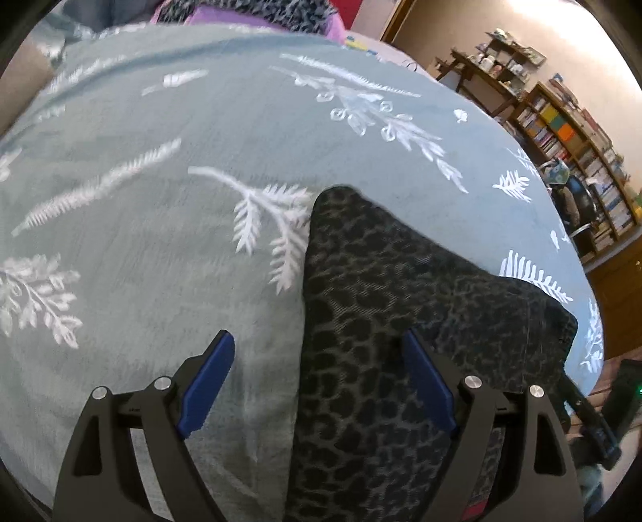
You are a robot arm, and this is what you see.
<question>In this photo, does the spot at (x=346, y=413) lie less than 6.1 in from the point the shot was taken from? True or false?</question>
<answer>True</answer>
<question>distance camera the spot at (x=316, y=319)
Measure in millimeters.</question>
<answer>124 mm</answer>
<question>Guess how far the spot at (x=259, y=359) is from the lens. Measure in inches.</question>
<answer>5.2 in</answer>
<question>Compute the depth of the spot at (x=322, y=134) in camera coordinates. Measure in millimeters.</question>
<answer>252 mm</answer>
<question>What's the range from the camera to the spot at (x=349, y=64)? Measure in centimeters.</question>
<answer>38.7 cm</answer>
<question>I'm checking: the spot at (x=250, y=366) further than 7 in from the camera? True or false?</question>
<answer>False</answer>
